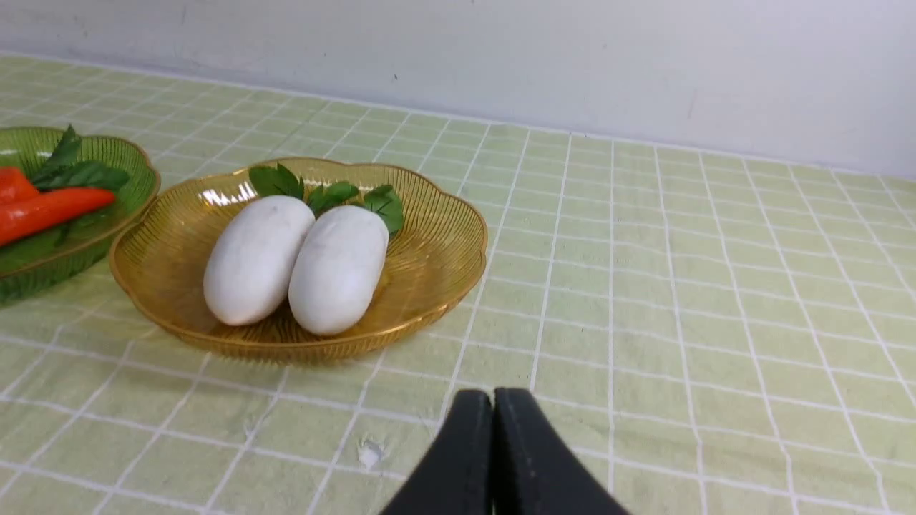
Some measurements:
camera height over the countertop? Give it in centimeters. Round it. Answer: About 28 cm.
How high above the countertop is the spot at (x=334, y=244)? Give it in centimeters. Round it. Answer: About 5 cm.
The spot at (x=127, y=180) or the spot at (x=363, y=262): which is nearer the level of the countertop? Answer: The spot at (x=127, y=180).
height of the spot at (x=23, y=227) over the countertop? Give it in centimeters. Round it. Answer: About 2 cm.
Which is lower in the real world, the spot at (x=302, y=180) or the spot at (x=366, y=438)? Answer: The spot at (x=366, y=438).
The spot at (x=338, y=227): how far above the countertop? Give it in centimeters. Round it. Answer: About 5 cm.
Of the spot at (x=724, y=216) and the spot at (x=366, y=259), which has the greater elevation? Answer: The spot at (x=366, y=259).
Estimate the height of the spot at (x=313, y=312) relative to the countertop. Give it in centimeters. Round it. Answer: About 3 cm.
